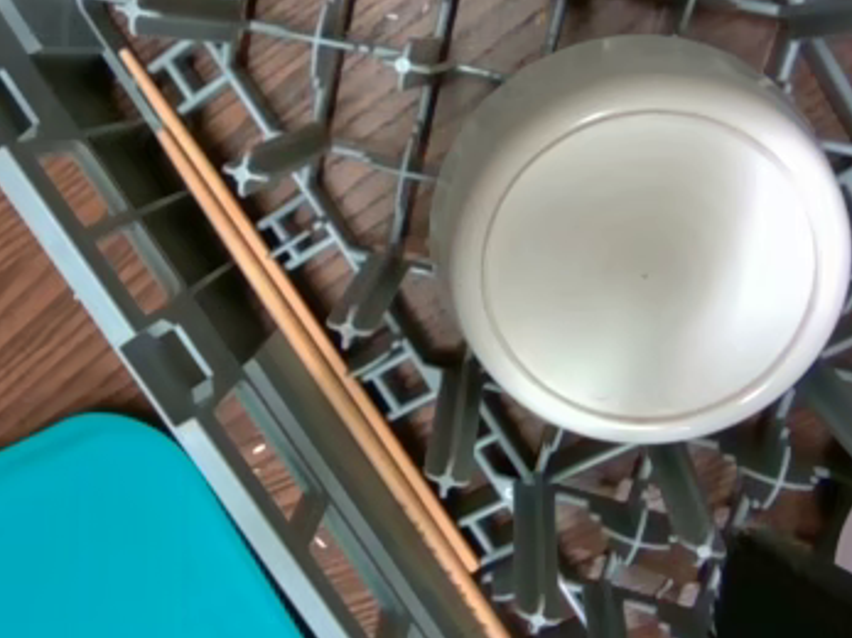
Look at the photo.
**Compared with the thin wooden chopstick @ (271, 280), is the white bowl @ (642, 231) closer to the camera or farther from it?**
closer

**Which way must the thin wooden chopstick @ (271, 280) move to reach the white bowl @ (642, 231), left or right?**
right

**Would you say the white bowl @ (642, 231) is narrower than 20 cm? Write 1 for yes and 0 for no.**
1

